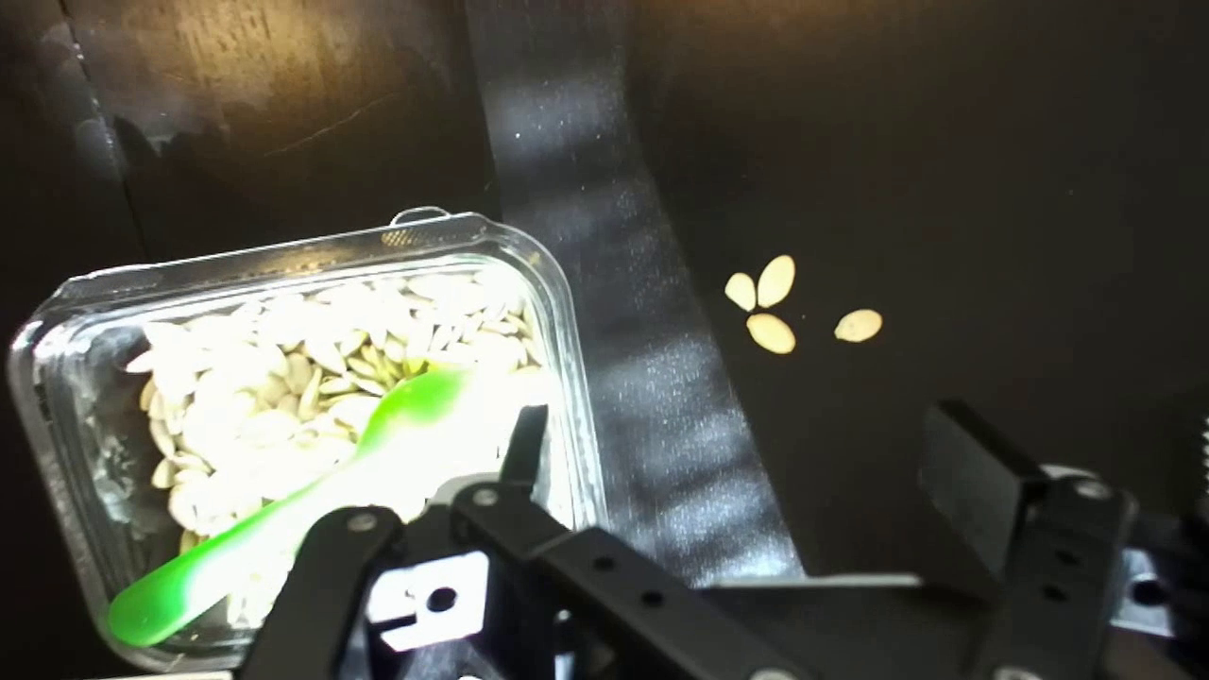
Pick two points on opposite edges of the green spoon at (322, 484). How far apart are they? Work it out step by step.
Physical size ~ 15.6 cm
Opposite edges: (110, 630), (483, 374)
Apparent size = sqrt((483 - 110)**2 + (630 - 374)**2) = 452 px
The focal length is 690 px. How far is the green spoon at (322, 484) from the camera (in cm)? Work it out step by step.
Depth = focal length * physical size / apparent size = 690 * 15.6 / 452 = 23.8 cm
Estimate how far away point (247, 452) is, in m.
0.262
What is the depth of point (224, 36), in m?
0.268
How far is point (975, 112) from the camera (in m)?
0.272
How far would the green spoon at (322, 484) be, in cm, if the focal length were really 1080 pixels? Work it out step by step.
Depth = focal length * physical size / apparent size = 1080 * 15.6 / 452 = 37.3 cm
